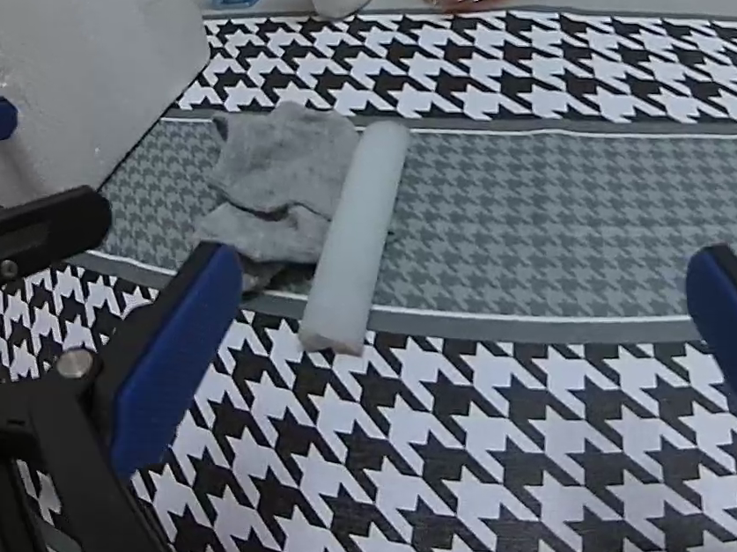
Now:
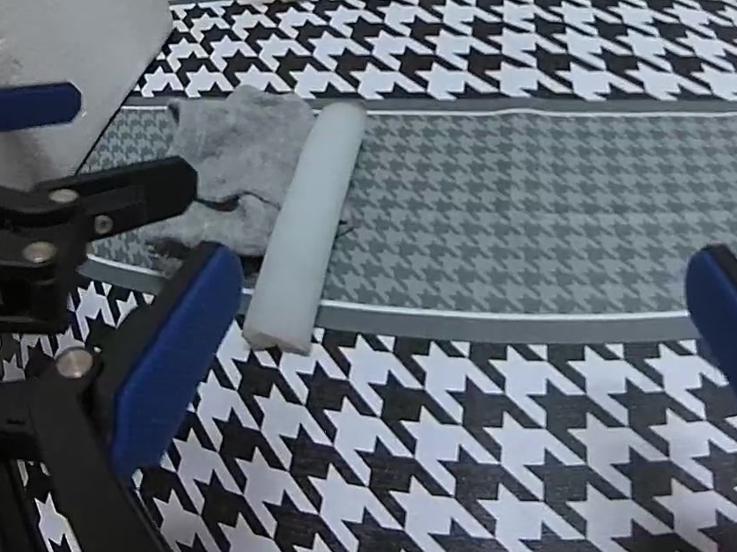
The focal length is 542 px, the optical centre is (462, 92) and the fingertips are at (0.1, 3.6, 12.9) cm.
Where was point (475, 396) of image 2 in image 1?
[520, 391]
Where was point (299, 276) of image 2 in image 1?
[351, 282]
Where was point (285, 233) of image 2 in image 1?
[337, 243]
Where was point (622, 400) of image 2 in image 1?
[653, 393]
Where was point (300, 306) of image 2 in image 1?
[353, 311]
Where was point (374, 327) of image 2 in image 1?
[423, 330]
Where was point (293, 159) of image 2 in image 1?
[340, 174]
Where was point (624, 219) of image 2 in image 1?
[651, 232]
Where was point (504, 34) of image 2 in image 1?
[533, 58]
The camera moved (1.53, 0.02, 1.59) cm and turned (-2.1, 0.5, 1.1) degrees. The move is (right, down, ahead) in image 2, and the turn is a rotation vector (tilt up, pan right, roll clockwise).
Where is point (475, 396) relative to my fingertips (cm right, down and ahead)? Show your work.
In image 1: (520, 391)
Lens distortion: too large to triangulate
Depth by eye ≈ 14.4 cm
Right of the camera ≈ 0.4 cm
Down from the camera ≈ 9.1 cm
Offset = (right, down, depth) - fingertips = (0.4, 9.1, 14.4) - (0.1, 3.6, 12.9) = (0.3, 5.5, 1.5) cm
Between the fingers? no
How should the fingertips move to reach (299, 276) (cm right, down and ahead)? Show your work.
In image 1: (351, 282)
Lens distortion: too large to triangulate
Depth by eye ≈ 16.8 cm
Right of the camera ≈ -5.5 cm
Down from the camera ≈ 6.2 cm
Offset = (right, down, depth) - fingertips = (-5.5, 6.2, 16.8) - (0.1, 3.6, 12.9) = (-5.6, 2.6, 3.9) cm
Between the fingers? no
